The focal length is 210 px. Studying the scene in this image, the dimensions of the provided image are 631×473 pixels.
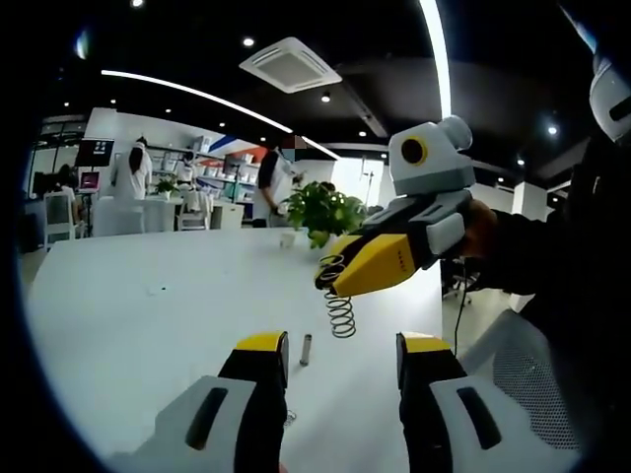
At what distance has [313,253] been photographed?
3.213 ft

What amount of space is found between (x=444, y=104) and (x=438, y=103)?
0.543 feet

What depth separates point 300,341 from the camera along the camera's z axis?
1.139 feet

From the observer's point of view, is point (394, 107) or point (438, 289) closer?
point (438, 289)

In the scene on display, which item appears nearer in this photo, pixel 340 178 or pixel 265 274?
pixel 265 274

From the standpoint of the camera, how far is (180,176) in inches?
96.96

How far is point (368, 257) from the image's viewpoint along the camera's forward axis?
11.1 centimetres

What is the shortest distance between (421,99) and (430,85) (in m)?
0.334

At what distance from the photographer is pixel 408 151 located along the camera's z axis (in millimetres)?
172

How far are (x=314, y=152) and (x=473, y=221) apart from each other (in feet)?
16.269

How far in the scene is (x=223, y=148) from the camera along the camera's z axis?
129.19 inches

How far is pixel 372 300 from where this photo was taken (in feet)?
1.952

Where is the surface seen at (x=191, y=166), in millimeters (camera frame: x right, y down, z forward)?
(-2287, -1246, 2649)

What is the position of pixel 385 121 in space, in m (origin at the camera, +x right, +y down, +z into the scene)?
(0.923, -2.088, 3.074)

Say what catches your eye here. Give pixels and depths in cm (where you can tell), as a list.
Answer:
- pin [307, 349]: 27.9 cm
- spring [340, 313]

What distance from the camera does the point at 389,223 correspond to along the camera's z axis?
0.538 ft

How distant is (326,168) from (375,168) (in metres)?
1.155

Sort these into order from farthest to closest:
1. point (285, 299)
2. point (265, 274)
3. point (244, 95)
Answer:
point (244, 95), point (265, 274), point (285, 299)
